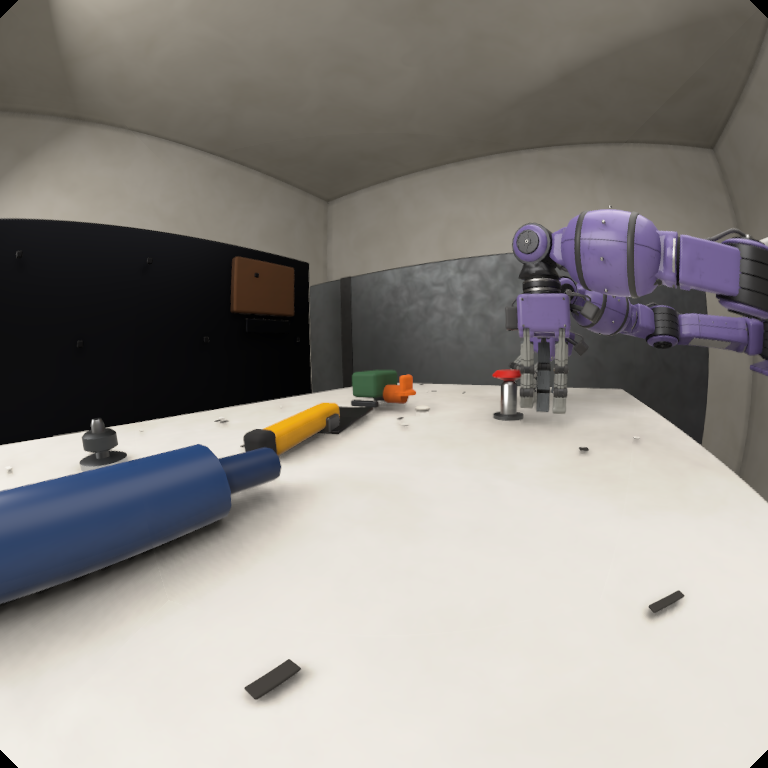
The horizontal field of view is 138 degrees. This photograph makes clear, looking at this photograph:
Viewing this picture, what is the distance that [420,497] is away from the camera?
23.2cm

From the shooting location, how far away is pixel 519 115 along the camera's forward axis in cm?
136.1

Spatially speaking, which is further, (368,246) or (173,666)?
(368,246)

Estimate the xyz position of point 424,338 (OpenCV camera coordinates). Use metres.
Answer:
(0.157, -0.176, 1.223)

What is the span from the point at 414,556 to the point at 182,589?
0.12m

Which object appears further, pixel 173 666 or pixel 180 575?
pixel 180 575

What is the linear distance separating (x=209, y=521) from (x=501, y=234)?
90.12 inches

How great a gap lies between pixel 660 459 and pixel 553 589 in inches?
9.60

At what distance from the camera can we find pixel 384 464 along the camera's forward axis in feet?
1.02

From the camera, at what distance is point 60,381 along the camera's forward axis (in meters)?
0.51

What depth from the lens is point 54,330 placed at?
19.11 inches

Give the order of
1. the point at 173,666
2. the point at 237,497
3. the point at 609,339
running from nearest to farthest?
the point at 173,666 → the point at 237,497 → the point at 609,339

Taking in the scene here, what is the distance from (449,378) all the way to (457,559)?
106.1cm

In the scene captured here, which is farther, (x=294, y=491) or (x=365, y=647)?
(x=294, y=491)

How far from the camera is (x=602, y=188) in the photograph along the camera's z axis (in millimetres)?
1501

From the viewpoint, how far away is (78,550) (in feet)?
0.28

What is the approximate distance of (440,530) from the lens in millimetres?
182

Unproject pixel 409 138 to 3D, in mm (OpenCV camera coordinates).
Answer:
(175, -1684, 1737)

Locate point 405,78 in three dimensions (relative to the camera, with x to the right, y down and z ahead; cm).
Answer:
(11.5, -162.8, 114.6)

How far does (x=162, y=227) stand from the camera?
1.46m

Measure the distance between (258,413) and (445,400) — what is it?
41.1 cm

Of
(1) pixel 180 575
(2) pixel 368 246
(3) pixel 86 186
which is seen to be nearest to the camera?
(1) pixel 180 575

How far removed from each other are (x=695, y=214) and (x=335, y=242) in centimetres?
293.2
